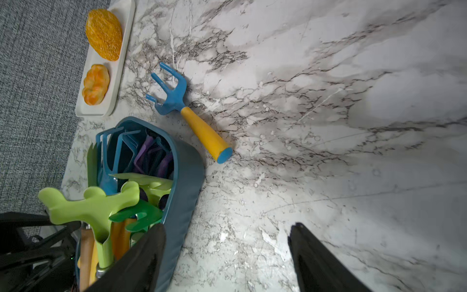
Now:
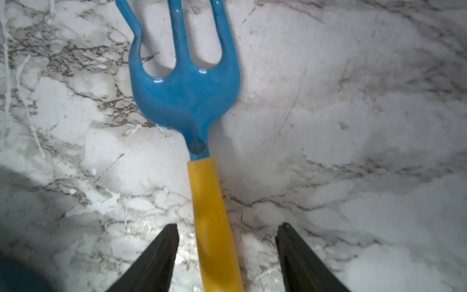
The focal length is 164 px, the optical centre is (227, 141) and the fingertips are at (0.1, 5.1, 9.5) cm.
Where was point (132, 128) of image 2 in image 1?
[224, 66]
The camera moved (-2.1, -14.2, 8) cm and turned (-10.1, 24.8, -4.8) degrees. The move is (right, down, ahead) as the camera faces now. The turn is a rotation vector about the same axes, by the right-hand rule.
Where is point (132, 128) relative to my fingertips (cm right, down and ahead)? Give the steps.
In image 1: (224, 66)
Lens distortion: small, but non-square pixels can throw off triangulation
Depth ≈ 12.4 cm
Right of the camera = (x - centre x) * depth / focal length = (132 - 227) * 12.4 / 164 = -7.2 cm
Down from the camera = (y - centre y) * depth / focal length = (128 - 141) * 12.4 / 164 = -1.0 cm
From the fingertips = (right, down, depth) - fingertips = (-7.2, -1.0, 12.4) - (0.1, 5.1, 9.5) = (-7.3, -6.1, 2.9) cm
Between the fingers? no
